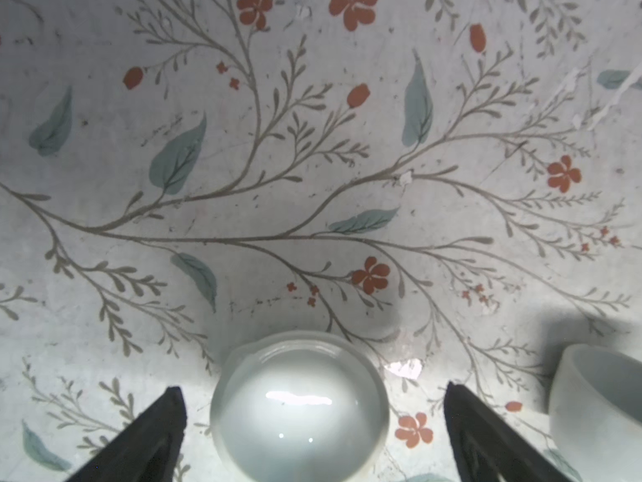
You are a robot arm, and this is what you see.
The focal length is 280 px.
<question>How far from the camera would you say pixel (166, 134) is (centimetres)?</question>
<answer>10.5 centimetres.</answer>
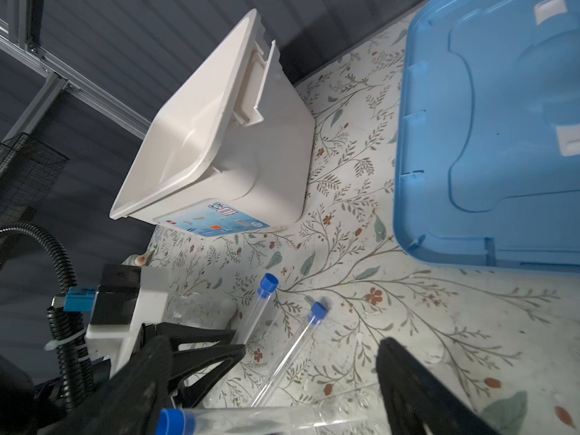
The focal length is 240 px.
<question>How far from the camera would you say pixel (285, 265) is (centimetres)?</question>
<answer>33.6 centimetres.</answer>
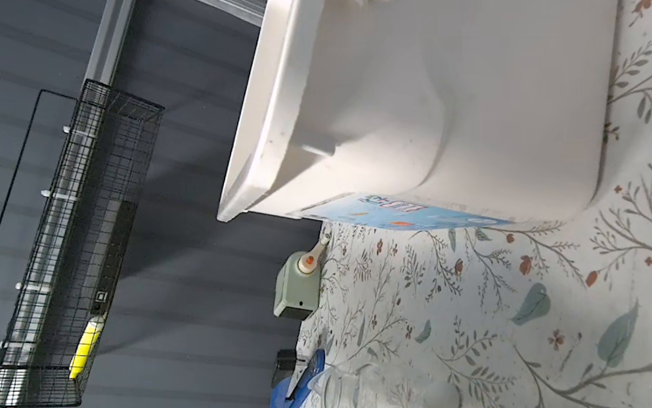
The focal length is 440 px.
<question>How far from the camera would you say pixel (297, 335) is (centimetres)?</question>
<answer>81.1 centimetres.</answer>
